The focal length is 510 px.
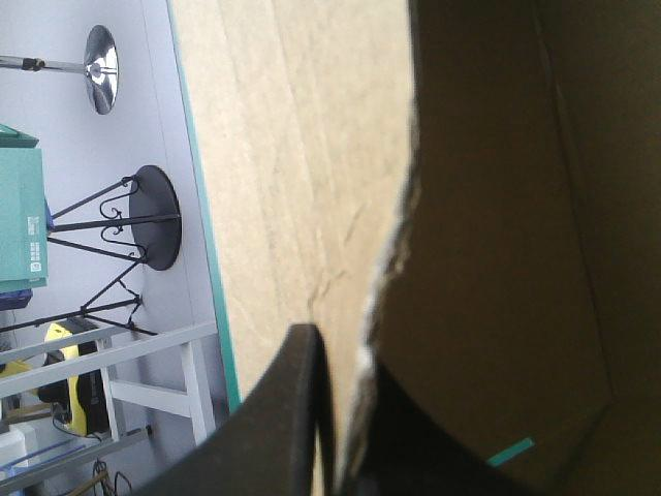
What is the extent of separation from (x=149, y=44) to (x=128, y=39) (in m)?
0.14

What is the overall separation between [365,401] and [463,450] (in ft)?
0.06

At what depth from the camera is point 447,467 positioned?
64mm

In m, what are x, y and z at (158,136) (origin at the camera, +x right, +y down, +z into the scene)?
(-0.612, -0.313, 1.872)

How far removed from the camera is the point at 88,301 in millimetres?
2274

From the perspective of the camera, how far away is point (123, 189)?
2081 mm

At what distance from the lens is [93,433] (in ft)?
7.07

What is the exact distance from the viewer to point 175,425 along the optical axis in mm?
1951

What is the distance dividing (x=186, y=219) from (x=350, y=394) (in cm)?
180.2

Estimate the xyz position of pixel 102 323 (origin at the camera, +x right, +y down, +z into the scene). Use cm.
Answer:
(-98.3, 44.6, 226.5)

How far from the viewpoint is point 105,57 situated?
6.753 ft

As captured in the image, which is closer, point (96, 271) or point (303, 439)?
point (303, 439)

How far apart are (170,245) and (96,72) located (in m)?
0.83

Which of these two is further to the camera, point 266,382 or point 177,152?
point 177,152

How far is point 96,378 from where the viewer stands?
216.3 centimetres

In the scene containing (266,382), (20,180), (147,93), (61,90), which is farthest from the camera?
(61,90)

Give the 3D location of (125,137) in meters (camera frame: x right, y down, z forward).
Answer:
(-0.796, -0.336, 2.038)

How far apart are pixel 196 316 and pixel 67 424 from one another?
2.882ft

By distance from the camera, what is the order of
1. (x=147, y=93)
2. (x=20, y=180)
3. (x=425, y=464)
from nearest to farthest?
(x=425, y=464) → (x=20, y=180) → (x=147, y=93)

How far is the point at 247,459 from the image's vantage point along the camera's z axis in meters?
0.07

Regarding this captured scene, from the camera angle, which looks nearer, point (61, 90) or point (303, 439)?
point (303, 439)

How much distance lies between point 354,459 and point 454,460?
13mm

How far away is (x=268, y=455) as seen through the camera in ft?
0.22
